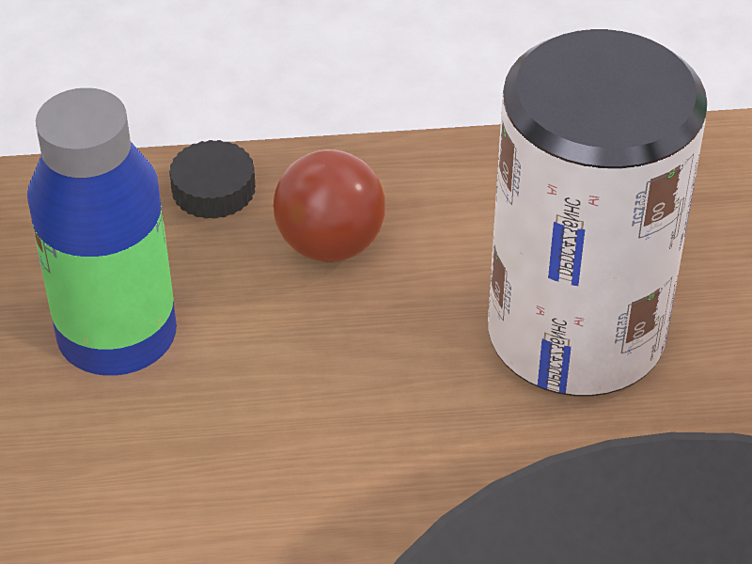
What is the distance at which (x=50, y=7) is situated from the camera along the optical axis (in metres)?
1.885

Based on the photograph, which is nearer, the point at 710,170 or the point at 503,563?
the point at 503,563

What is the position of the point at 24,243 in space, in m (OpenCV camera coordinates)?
(-0.137, -0.015, 0.701)

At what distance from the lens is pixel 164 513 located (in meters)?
0.614

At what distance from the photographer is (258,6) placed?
1885 millimetres

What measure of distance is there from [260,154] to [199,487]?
0.168 metres

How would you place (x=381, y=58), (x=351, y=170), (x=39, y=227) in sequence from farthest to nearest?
(x=381, y=58) → (x=351, y=170) → (x=39, y=227)

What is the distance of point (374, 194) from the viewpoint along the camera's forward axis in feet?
2.206

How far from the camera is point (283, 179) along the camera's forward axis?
2.219 feet

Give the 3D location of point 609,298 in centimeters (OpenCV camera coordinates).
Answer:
(7.9, 0.6, 60.5)

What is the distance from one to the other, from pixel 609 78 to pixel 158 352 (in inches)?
7.73

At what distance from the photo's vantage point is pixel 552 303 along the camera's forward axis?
0.611 m

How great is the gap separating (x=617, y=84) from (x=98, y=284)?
190 mm

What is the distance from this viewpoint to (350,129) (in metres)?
1.756

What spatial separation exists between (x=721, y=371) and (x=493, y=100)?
114.8 centimetres

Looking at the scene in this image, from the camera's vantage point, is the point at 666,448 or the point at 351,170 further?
the point at 351,170

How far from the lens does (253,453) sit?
2.073 ft
